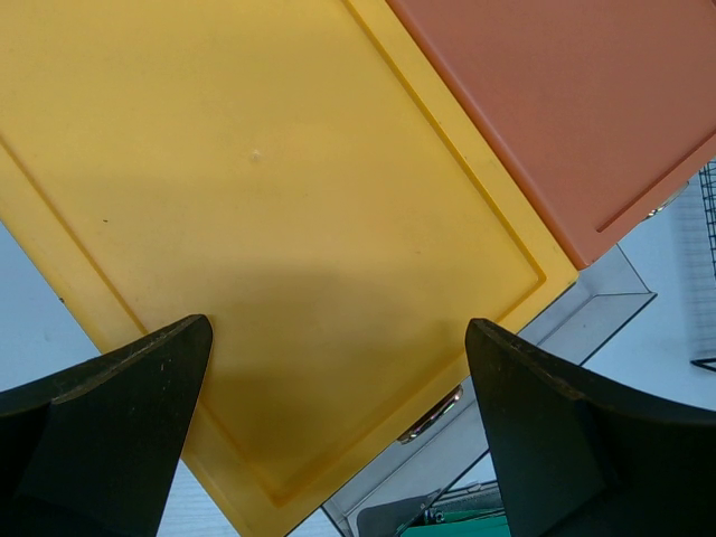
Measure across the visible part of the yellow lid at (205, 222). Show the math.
Physical size: about 16.2 cm
Endpoints: (77, 319), (424, 59)
Apparent size = sqrt((424 - 77)^2 + (319 - 59)^2) = 434 px
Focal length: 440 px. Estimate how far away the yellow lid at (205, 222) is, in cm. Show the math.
Depth = focal length * physical size / apparent size = 440 * 16.2 / 434 = 16.4 cm
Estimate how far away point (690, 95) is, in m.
0.201
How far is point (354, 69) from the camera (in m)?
0.174
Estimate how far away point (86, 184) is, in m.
0.150
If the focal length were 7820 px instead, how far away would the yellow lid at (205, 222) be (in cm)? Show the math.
Depth = focal length * physical size / apparent size = 7820 * 16.2 / 434 = 291.9 cm
